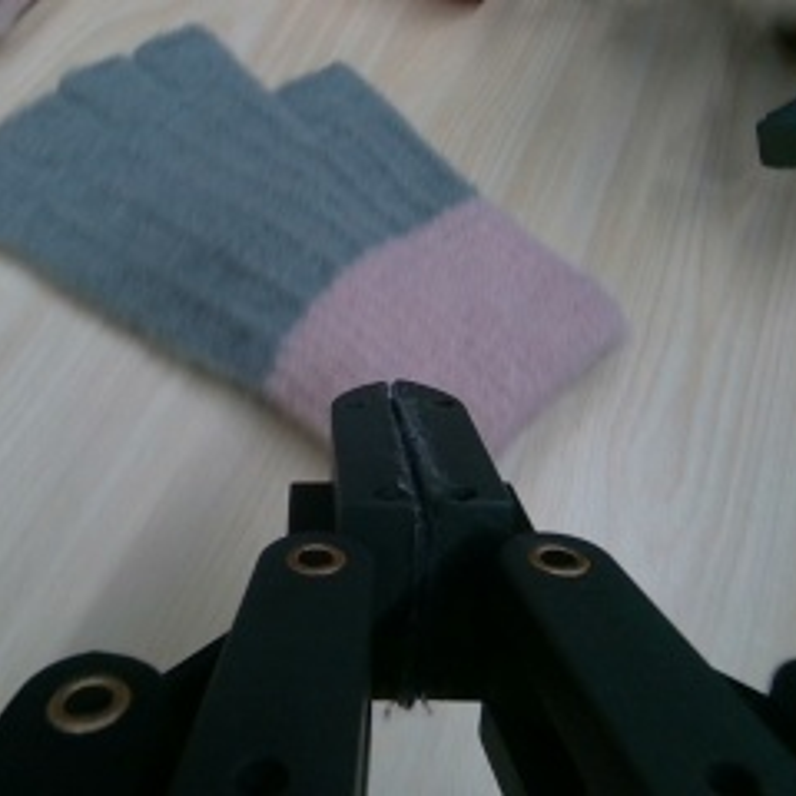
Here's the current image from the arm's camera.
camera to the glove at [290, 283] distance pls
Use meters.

0.183 m

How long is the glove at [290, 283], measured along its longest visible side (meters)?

0.163 m

